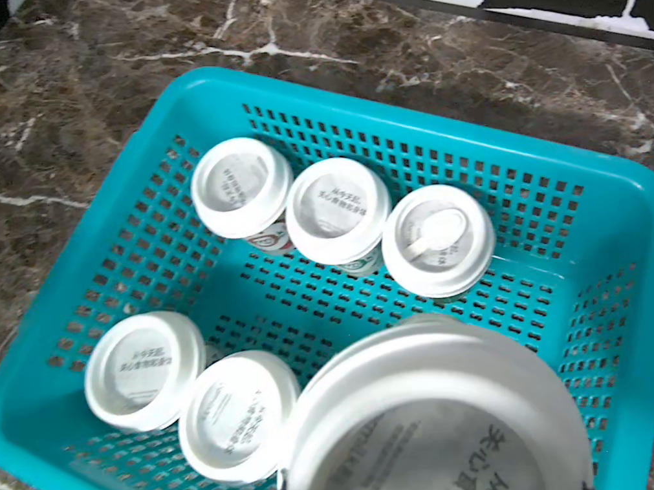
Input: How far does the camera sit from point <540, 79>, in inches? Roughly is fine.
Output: about 15 in
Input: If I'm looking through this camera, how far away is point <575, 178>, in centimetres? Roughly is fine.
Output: about 24 cm
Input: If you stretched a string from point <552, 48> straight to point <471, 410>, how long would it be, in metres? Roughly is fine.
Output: about 0.41 m
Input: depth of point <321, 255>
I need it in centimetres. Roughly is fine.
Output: about 30 cm
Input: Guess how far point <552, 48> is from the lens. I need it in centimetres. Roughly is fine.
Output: about 38 cm
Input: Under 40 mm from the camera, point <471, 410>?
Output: no
